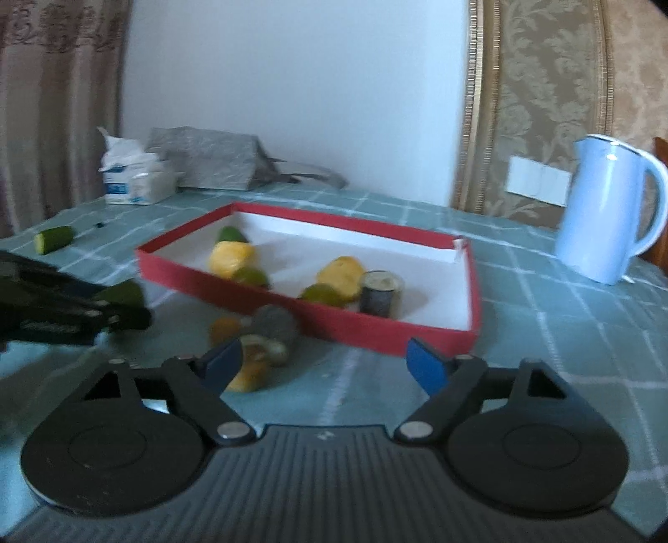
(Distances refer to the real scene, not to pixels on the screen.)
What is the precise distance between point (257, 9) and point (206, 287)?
0.929 meters

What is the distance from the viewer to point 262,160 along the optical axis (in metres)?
0.627

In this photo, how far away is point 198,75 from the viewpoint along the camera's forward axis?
84.3cm

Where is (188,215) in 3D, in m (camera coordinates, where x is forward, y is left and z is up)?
(0.473, 0.222, 0.082)

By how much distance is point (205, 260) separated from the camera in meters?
0.331

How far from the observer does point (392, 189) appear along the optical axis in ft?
2.703

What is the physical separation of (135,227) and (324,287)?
13.71 inches

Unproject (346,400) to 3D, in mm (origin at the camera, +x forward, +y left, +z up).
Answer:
(180, -14, -84)

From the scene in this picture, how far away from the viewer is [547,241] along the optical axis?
0.498 m

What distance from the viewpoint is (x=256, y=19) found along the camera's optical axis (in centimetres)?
71.9

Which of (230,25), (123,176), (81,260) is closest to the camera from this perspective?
(81,260)

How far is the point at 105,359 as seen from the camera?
0.180 metres

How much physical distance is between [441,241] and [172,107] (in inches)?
40.45

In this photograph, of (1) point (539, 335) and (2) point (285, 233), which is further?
(2) point (285, 233)

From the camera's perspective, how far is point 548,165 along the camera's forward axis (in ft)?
1.918

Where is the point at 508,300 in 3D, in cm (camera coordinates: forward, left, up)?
(30.1, -20.4, -3.9)

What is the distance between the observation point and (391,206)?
0.593 meters

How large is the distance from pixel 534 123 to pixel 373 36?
1.546ft

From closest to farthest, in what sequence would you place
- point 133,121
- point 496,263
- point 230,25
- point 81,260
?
point 81,260 → point 496,263 → point 230,25 → point 133,121

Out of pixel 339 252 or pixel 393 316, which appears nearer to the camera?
pixel 393 316

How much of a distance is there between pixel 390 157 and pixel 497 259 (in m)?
0.484

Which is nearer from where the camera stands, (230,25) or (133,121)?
(230,25)

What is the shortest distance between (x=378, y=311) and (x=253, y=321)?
0.323 ft
